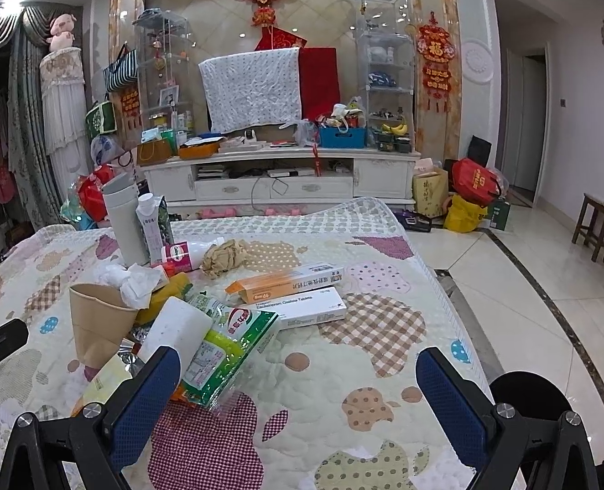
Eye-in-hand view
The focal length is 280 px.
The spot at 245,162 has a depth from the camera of 1.97 m.
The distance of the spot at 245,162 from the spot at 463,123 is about 1.73 m.
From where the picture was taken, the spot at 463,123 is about 1.83 m away.
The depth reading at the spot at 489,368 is 0.77 m.
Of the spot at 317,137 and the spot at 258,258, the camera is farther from the spot at 317,137.
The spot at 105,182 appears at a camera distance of 1.86 m.
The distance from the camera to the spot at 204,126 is 2.05 m.
